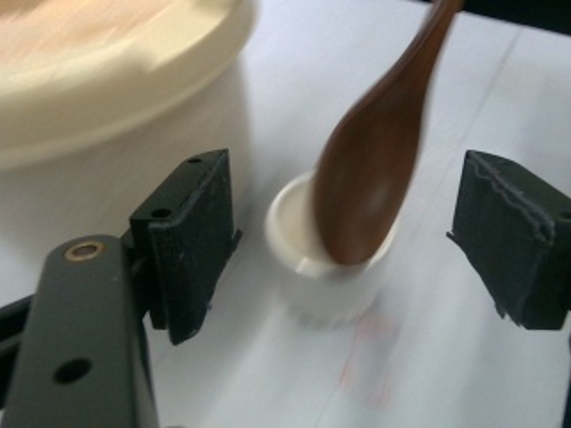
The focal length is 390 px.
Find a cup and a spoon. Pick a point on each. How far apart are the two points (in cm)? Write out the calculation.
Cup: at (329, 289), depth ≈ 18.4 cm
Spoon: at (368, 159), depth ≈ 14.7 cm
Gap across the image ≈ 5.8 cm
Depth gap = 18.4 − 14.7 = 3.7 cm
Distance = √(gap across the image² + depth gap²) = √(5.8² + 3.7²) = 6.9 cm
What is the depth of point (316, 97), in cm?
35.9
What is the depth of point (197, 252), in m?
0.09
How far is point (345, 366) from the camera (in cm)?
21.6
